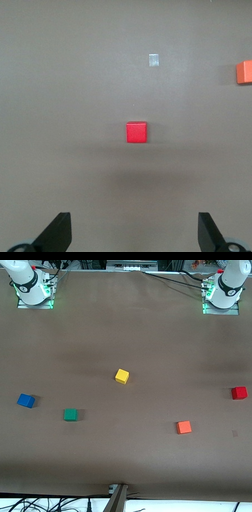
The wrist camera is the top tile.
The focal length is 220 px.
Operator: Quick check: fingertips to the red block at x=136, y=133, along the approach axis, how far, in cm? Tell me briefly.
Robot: Something like 37.6 cm.
